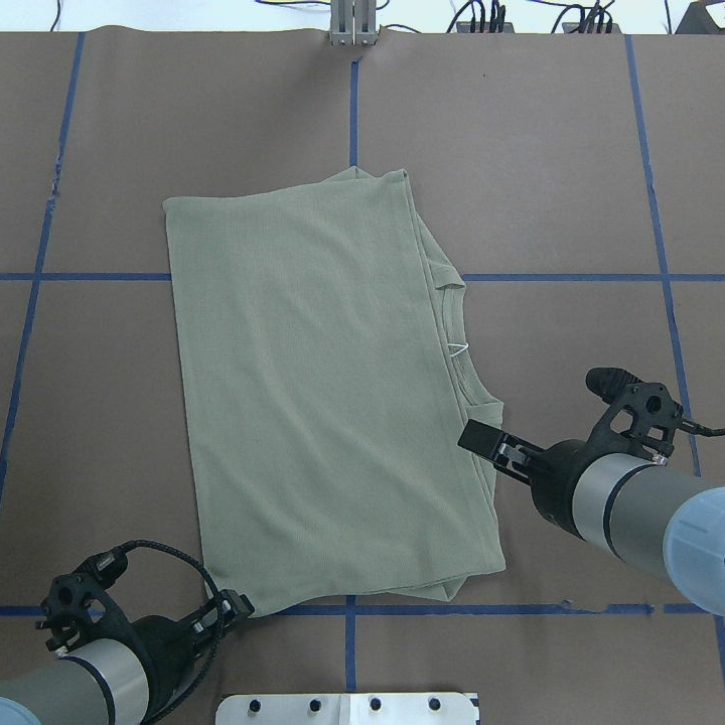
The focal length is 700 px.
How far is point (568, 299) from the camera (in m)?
0.89
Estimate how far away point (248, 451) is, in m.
0.81
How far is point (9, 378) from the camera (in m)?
0.85
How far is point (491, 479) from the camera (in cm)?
81.0
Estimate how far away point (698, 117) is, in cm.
99.0
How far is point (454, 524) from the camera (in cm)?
77.6
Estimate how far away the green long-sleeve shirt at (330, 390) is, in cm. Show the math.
Actual size ≈ 34.1 cm
Endpoints: (186, 406), (473, 375)
Size in the image = √((473 - 186)² + (406 - 375)²) = 289 px
Depth = focal length × actual size / size in the image = 700 × 34.1 / 289 = 82.6 cm
